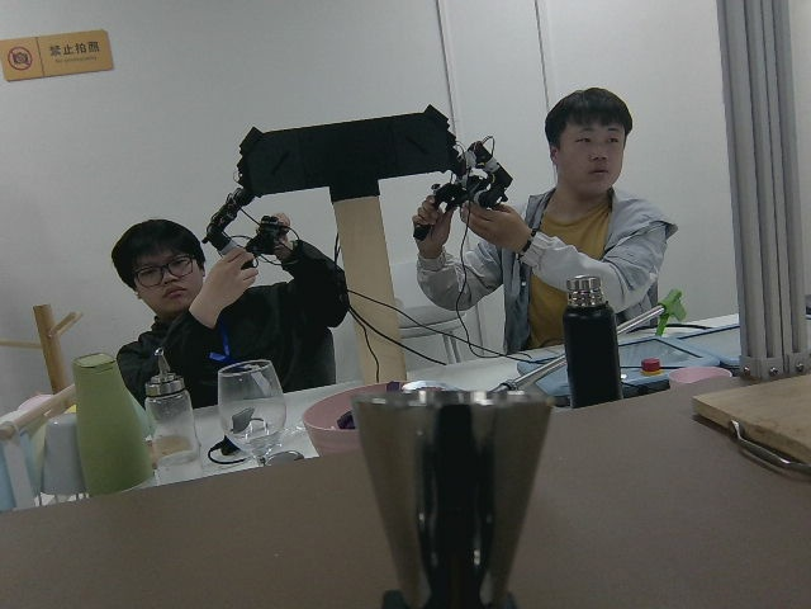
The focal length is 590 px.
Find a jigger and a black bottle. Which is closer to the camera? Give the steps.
Jigger: pixel (451, 457), depth ≈ 11.7 cm
Black bottle: pixel (589, 324), depth ≈ 77.8 cm
Compare the depths: 11.7 < 77.8
Closer to the camera: jigger
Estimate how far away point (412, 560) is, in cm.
12.5
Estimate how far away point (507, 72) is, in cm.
248.4
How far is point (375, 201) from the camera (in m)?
1.192
